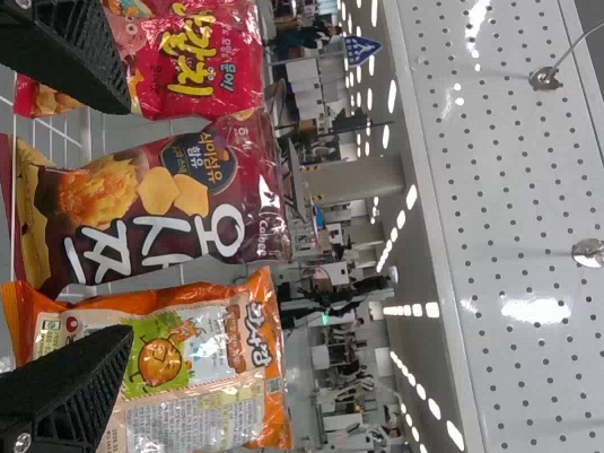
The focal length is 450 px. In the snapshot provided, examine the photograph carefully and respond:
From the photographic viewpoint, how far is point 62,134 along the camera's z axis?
1.457ft

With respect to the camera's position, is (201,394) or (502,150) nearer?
(201,394)

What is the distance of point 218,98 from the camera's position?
43.9 centimetres

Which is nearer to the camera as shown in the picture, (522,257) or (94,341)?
(94,341)

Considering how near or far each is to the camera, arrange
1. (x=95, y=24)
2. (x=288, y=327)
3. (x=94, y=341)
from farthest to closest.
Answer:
(x=288, y=327) > (x=94, y=341) > (x=95, y=24)

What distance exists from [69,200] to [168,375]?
16.1 centimetres

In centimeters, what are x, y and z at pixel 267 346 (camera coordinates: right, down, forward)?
(-3.2, 11.0, 41.1)

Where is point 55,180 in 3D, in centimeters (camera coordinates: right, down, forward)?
(-19.9, -3.8, 35.9)

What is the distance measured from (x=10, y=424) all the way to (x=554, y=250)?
432mm

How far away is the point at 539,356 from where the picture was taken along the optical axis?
396 mm

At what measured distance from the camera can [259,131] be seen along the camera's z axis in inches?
17.29

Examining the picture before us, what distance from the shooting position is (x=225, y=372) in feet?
1.24

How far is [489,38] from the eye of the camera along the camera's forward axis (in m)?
0.45

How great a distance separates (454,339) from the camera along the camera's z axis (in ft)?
1.33

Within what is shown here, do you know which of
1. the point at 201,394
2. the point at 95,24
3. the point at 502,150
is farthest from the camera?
the point at 502,150

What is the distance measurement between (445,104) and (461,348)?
0.24 m

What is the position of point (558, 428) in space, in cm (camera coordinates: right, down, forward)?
(22.4, 17.7, 38.6)

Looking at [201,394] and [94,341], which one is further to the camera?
[201,394]

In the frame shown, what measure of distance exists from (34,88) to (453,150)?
389 millimetres

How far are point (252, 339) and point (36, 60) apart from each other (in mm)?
322

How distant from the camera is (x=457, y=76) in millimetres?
445

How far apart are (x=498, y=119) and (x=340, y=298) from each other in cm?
409.7

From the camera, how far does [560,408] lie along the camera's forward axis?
15.29 inches
